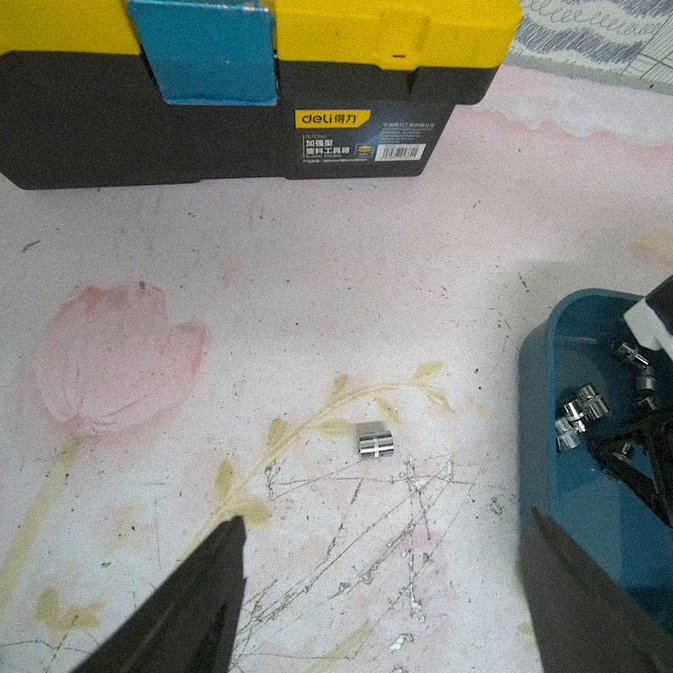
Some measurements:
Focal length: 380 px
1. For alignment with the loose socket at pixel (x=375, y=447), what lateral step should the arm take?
0.8 cm left, approximately.
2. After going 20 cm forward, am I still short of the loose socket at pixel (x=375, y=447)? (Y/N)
N
